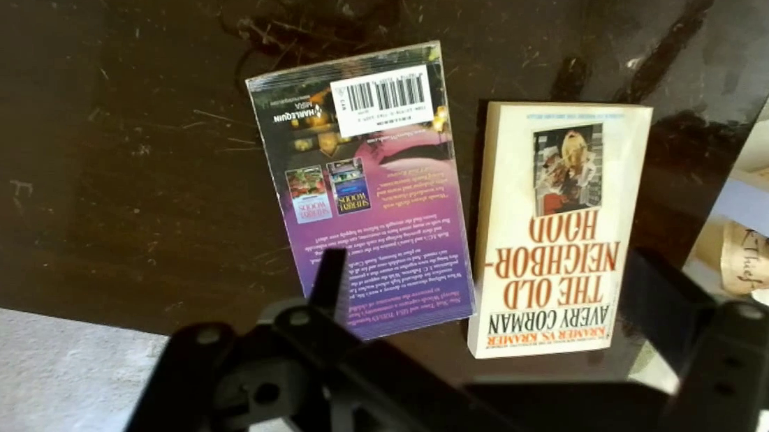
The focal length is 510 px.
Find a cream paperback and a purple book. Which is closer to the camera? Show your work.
Cream paperback: at (564, 239), depth ≈ 34.1 cm
Purple book: at (390, 198), depth ≈ 30.5 cm
Depths: 30.5 < 34.1
Answer: purple book
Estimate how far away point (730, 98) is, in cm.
34.9
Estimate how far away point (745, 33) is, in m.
0.337
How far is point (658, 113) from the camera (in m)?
0.344
